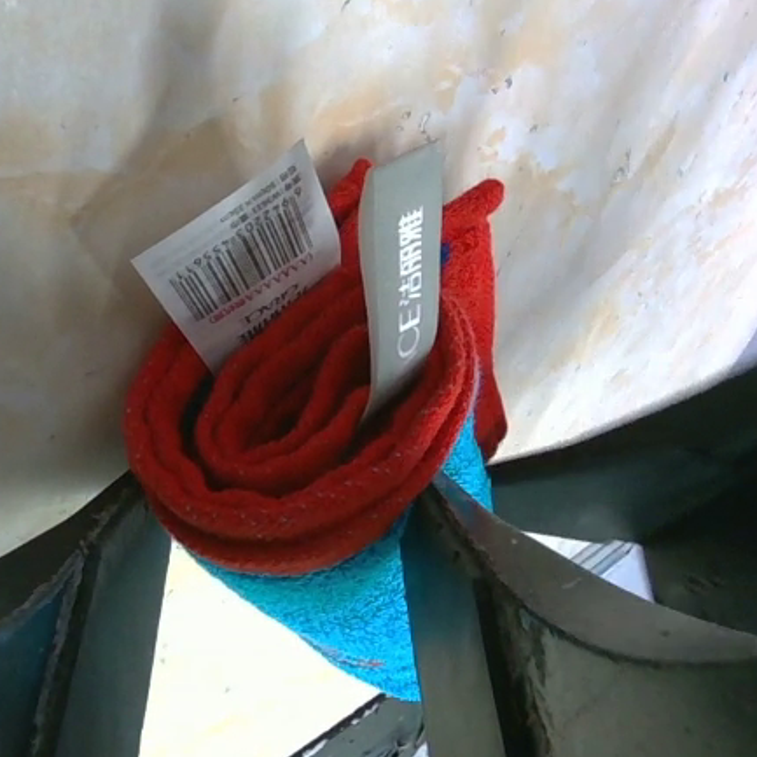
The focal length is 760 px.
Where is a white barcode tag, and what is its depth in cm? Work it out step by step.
Position in the image: (233, 266)
Endpoints: (172, 316), (328, 207)
Apparent span = √((328 − 172)² + (316 − 207)²) = 190 px
Real span ≈ 3.3 cm
Distance from the camera = focal length × real span / apparent span = 760 × 3.3 / 190 = 13.2 cm
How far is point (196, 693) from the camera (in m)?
0.225
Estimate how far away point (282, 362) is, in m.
0.130
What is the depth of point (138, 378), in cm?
12.9
